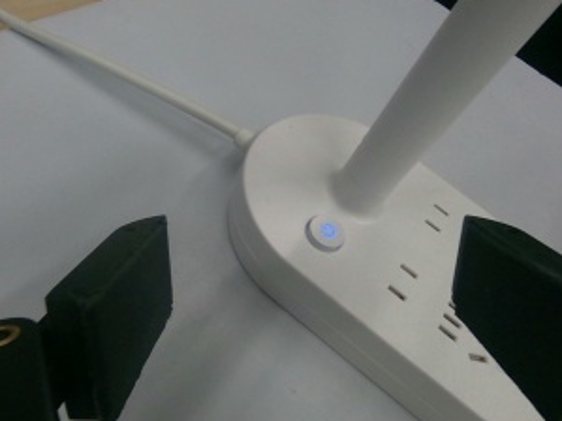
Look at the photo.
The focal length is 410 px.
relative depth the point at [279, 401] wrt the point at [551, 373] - 3.3 inches.
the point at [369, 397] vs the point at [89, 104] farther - The point at [89, 104].
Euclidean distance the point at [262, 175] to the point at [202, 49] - 4.9 inches.
